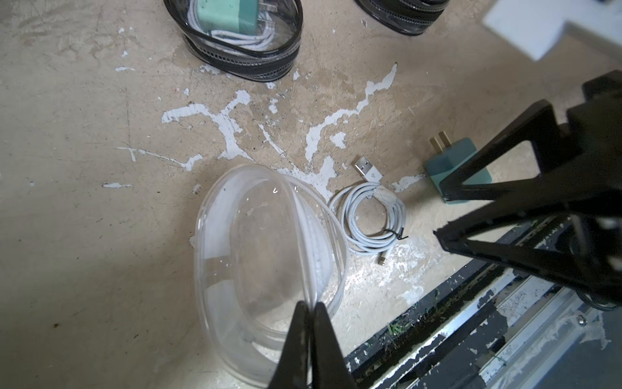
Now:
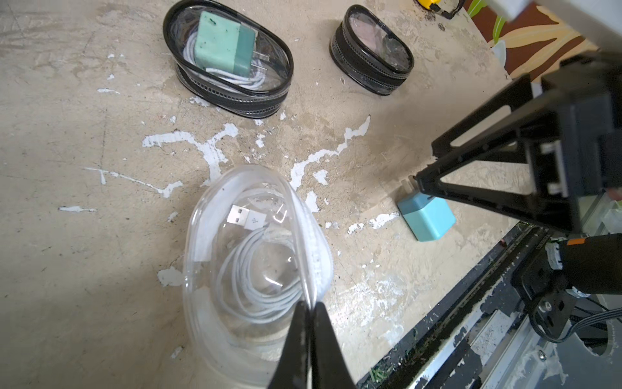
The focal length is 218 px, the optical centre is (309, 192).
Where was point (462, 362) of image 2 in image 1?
[485, 322]
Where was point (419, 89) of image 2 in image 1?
[462, 20]
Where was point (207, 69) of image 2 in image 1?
[212, 32]
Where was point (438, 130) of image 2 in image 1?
[481, 72]
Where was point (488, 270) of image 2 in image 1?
[529, 232]
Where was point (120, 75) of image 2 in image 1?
[133, 50]
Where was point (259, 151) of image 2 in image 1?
[273, 117]
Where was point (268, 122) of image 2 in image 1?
[280, 84]
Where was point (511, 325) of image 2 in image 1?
[549, 289]
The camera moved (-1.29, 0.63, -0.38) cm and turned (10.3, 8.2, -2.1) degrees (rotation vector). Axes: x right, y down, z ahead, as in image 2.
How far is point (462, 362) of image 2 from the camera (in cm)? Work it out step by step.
Same point in image 1: (485, 322)
Lens distortion: small, but non-square pixels can throw off triangulation
Estimated depth: about 20.5 cm
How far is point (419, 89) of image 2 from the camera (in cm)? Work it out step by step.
Same point in image 1: (462, 20)
Lens distortion: small, but non-square pixels can throw off triangulation
Estimated depth: about 32.1 cm
